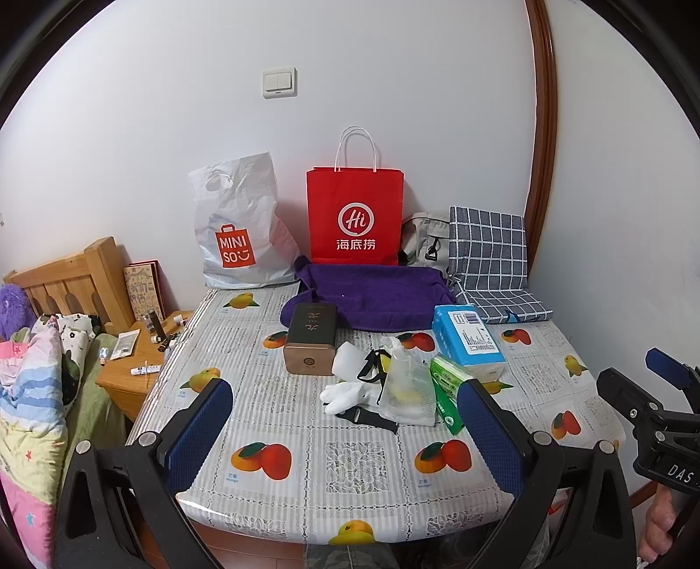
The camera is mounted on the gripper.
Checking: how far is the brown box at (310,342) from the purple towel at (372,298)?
Around 24.7 cm, point to point.
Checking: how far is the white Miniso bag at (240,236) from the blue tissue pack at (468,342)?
Around 50.0 cm, point to point.
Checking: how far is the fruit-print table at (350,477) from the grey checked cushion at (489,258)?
Around 60.7 cm, point to point.
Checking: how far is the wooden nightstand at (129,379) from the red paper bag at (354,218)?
Around 77.9 cm, point to point.
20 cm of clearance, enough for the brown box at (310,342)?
yes
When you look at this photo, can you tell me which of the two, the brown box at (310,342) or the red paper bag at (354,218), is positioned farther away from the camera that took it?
It would be the red paper bag.
